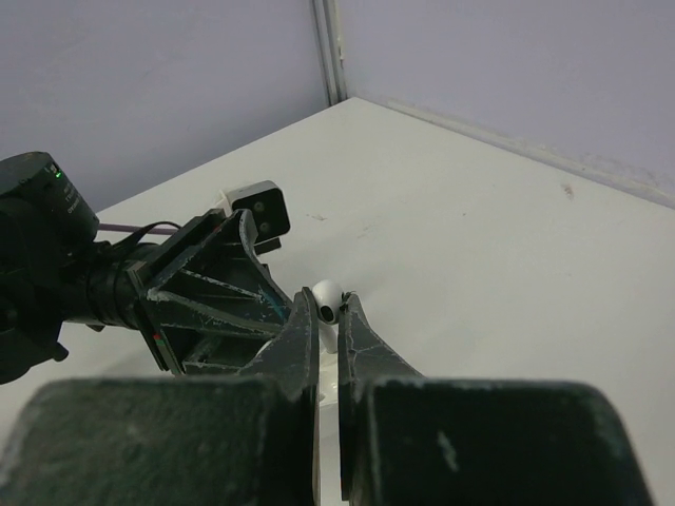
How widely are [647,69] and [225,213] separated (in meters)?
0.41

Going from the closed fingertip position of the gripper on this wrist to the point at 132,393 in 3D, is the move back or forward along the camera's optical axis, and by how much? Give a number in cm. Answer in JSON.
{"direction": "back", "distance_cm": 11.5}

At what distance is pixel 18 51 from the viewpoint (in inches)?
20.08

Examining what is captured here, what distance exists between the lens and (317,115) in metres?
0.74

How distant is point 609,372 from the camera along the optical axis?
1.003 feet

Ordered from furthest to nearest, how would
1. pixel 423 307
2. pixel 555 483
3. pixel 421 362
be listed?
1. pixel 423 307
2. pixel 421 362
3. pixel 555 483

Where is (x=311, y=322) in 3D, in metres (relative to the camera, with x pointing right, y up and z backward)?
(-0.007, -0.018, -0.112)

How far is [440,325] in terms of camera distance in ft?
1.19

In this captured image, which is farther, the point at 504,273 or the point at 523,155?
the point at 523,155

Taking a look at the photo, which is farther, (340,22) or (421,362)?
(340,22)

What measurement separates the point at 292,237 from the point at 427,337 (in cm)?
20.7

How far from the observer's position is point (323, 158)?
0.62 metres

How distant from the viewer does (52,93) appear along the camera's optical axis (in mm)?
549

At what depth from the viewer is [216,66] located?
2.152 feet

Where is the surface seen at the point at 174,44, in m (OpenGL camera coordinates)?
(-0.242, 0.311, -0.606)

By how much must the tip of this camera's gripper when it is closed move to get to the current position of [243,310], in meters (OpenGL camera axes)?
(-0.046, -0.012, -0.061)

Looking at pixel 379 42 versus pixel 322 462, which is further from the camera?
pixel 379 42

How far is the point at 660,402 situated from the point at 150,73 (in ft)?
2.31

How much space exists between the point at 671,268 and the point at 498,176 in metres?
0.21

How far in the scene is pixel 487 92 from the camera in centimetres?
53.6

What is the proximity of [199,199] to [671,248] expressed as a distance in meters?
0.56

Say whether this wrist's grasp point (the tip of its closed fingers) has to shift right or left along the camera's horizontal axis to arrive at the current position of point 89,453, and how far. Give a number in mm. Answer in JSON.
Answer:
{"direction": "left", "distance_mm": 17}

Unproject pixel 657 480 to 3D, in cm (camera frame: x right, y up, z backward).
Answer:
(19.7, -13.9, -25.2)

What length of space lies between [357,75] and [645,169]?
1.588ft

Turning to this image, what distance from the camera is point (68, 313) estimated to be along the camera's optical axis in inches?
10.76

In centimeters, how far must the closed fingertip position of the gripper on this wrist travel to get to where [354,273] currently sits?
27.8

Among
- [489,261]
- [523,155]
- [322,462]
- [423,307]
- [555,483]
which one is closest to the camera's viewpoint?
[555,483]
